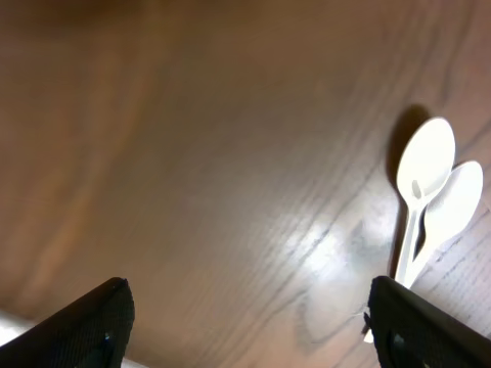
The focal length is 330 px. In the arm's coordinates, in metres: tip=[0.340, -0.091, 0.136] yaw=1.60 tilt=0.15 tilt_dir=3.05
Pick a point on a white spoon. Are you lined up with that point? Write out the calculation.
White spoon: pixel (453, 205)
Where the gripper would land: (241, 172)
Error right in the image ≈ 0.157 m
Error up in the image ≈ -0.025 m
Image right, in the arm's axes = (cos(yaw), sin(yaw)) = (cos(1.60), sin(1.60)) = (-0.029, 1.000)
Image up, in the arm's axes = (-sin(yaw), cos(yaw)) = (-1.000, -0.029)
Move = error right * image right + error up * image up = 0.157 * (-0.029, 1.000) + (-0.025) * (-1.000, -0.029) = (0.020, 0.158) m
New position = tip + move = (0.340, -0.091) + (0.020, 0.158) = (0.360, 0.067) m
Distance to move = sqrt(0.020^2 + 0.158^2) = 0.159 m
Lined up (within 0.02 m)? 0.159 >= 0.02, so no
